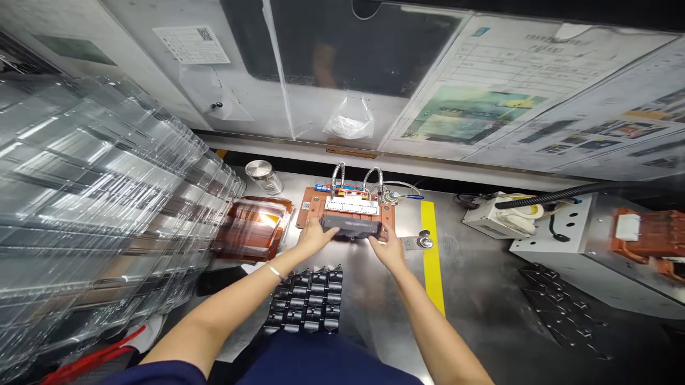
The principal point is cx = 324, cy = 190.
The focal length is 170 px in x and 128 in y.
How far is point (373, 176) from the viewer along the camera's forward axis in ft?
1.906

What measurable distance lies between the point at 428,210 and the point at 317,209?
0.434 meters

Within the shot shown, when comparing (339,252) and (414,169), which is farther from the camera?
(339,252)

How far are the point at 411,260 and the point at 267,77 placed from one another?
72.5cm

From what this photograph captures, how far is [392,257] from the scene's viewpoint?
37.7 cm

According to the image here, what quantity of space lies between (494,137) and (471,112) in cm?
11.1

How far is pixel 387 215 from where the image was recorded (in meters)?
0.535

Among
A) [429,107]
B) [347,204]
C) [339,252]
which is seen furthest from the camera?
[339,252]

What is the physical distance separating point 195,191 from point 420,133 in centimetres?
53.0

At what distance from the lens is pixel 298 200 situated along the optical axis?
635 mm

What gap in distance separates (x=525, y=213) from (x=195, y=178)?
0.974m

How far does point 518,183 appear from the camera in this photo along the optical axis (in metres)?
0.556

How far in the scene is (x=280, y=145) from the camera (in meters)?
0.496

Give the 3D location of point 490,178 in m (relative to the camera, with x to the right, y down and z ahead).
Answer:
(0.536, -0.050, 0.543)

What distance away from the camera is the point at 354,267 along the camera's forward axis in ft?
2.143

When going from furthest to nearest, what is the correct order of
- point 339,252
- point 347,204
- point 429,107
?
point 339,252 > point 347,204 > point 429,107

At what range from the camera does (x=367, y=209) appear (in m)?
0.517

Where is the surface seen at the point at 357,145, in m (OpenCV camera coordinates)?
(0.086, -0.152, 0.433)

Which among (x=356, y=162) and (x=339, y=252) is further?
(x=339, y=252)

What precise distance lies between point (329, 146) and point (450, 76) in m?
0.288

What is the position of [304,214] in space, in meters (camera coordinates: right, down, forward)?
(-0.067, 0.113, 0.575)

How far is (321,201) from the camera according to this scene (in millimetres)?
549

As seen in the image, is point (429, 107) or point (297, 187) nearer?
point (429, 107)
